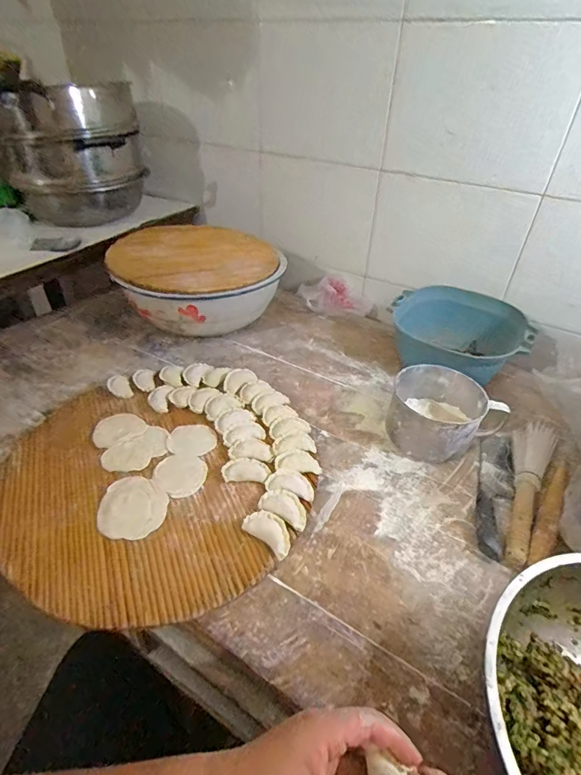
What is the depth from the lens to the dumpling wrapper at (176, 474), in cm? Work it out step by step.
Opposite edges: (152, 477), (207, 477)
True span across the view ≈ 7.9 cm
Span in pixels = 207 − 152 = 55 px
Focal length ≈ 410 px
Depth = focal length × true span / span in pixels = 410 × 7.9 / 55 = 58.9 cm
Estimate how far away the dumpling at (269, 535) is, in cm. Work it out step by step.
Opposite edges: (246, 516), (289, 551)
True span across the view ≈ 7.2 cm
Span in pixels = √((289 − 246)² + (551 − 516)²) = 55 px
Depth = focal length × true span / span in pixels = 410 × 7.2 / 55 = 53.7 cm
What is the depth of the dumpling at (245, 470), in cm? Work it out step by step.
Opposite edges: (220, 470), (270, 471)
True span across the view ≈ 7.3 cm
Span in pixels = √((270 − 220)² + (471 − 470)²) = 50 px
Depth = focal length × true span / span in pixels = 410 × 7.3 / 50 = 59.9 cm
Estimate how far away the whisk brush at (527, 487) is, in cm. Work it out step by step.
Opposite edges: (543, 422), (507, 564)
True span across the view ≈ 21.8 cm
Span in pixels = √((543 − 507)² + (564 − 422)²) = 146 px
Depth = focal length × true span / span in pixels = 410 × 21.8 / 146 = 61.2 cm
